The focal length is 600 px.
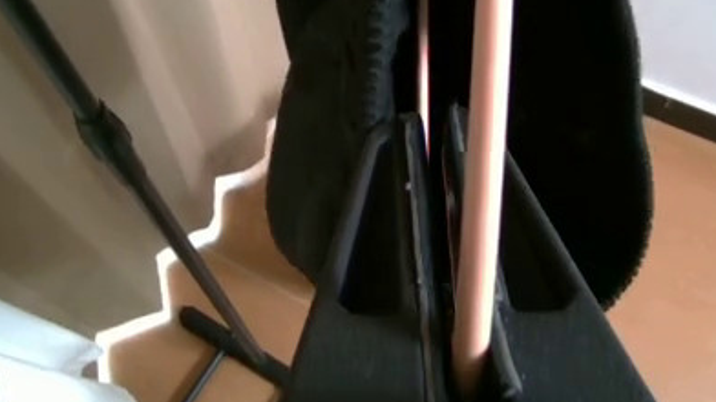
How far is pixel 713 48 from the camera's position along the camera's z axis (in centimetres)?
128.5

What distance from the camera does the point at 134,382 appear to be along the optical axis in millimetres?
1205

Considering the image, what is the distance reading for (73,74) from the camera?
0.42 m

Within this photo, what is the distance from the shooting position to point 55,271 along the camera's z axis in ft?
2.97

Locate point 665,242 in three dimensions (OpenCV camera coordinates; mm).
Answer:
(690, 92, 1308)

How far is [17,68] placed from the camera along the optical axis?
706 mm

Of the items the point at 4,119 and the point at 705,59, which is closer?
the point at 4,119

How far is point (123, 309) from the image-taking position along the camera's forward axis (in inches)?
44.52

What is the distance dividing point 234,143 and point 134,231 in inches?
11.11

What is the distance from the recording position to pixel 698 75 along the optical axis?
1361 millimetres

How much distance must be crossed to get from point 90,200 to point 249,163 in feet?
1.56

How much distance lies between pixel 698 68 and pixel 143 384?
139.9cm

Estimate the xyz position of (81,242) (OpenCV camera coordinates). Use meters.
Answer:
(-0.410, 0.060, 0.910)

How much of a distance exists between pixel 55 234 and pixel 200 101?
344 millimetres

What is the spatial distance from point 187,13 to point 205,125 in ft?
0.85

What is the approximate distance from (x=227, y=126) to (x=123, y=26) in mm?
406

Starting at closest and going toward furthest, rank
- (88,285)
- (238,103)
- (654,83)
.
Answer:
(88,285), (238,103), (654,83)

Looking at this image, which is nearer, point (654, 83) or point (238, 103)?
point (238, 103)

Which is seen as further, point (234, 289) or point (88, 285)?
point (234, 289)

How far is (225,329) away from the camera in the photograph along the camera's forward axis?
121.7cm

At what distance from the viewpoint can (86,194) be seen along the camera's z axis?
901 mm

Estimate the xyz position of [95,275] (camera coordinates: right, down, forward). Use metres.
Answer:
(-0.421, 0.118, 0.991)

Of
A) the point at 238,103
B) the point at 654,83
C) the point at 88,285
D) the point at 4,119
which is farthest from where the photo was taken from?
the point at 654,83
